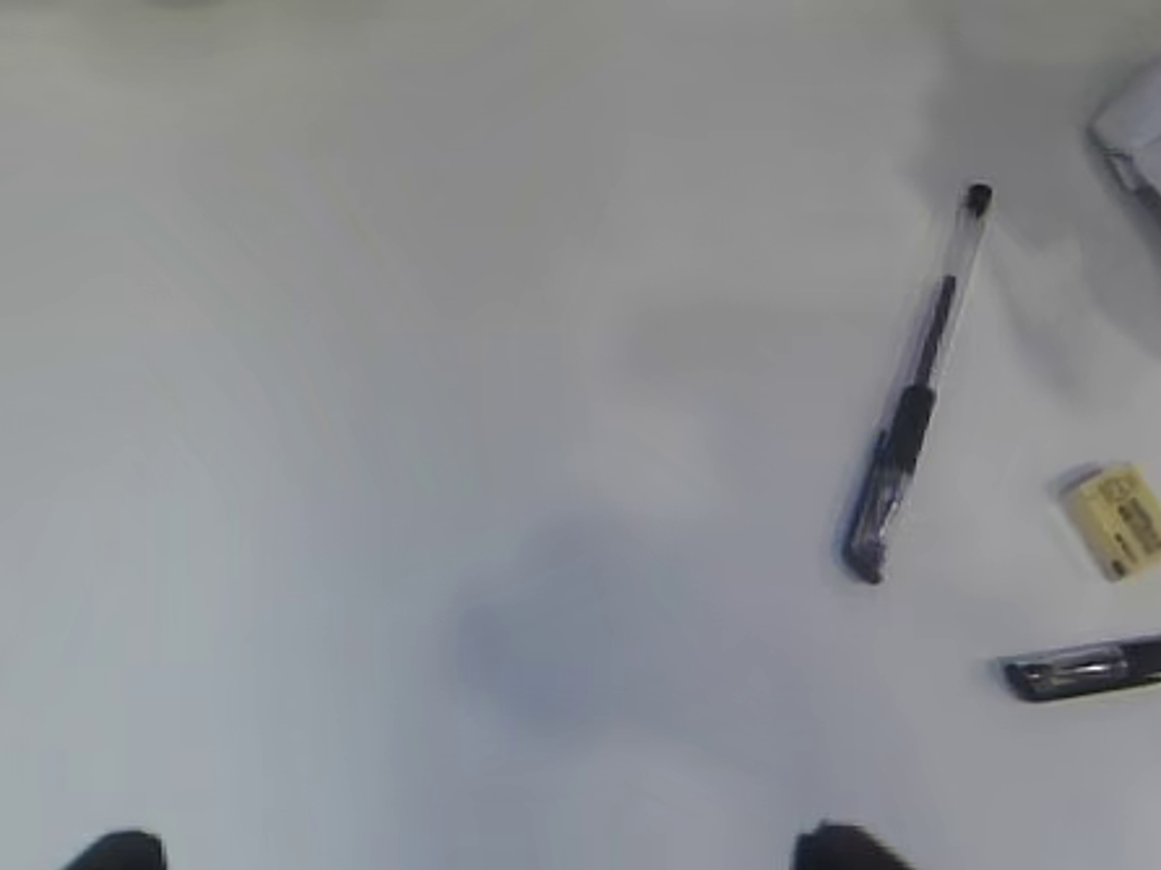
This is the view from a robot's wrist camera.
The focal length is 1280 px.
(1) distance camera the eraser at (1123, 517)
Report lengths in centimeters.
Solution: Estimated at 40 centimeters.
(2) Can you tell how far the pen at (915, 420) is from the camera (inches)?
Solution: The camera is 16 inches from the pen at (915, 420).
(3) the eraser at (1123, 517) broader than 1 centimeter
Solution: yes
